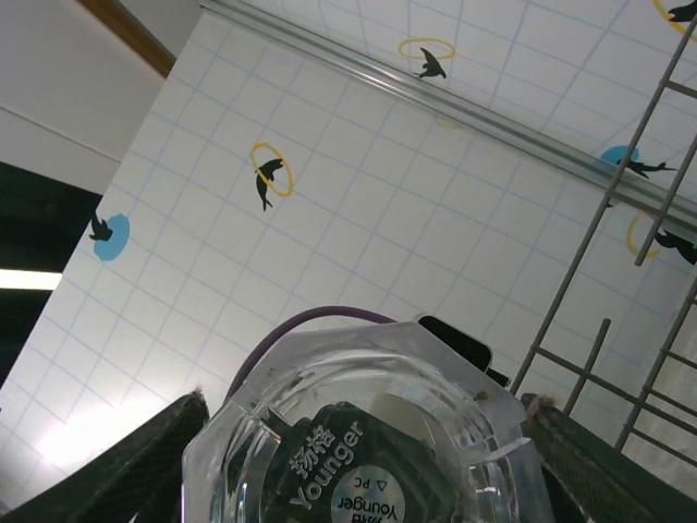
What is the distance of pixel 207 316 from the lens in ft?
2.52

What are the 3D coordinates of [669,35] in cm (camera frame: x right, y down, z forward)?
(30.0, -21.5, 40.0)

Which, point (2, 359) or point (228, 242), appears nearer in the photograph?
point (228, 242)

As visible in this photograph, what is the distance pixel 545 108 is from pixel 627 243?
0.26 meters

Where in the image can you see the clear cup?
[359, 436]

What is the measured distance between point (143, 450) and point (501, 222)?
2.309 feet

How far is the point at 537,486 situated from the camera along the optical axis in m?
0.08

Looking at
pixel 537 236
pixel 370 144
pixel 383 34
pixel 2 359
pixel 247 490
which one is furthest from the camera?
pixel 2 359

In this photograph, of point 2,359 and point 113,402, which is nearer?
point 113,402

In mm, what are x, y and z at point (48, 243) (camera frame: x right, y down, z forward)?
(-1645, -101, 2279)

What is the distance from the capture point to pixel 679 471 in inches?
17.43

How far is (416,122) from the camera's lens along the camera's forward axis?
0.74 m

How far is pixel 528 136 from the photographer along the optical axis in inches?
26.83

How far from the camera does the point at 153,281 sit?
2.591ft

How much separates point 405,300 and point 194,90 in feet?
1.82

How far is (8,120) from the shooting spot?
4.712 feet

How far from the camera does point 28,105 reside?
148.6 centimetres

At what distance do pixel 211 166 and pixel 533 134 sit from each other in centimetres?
56.0
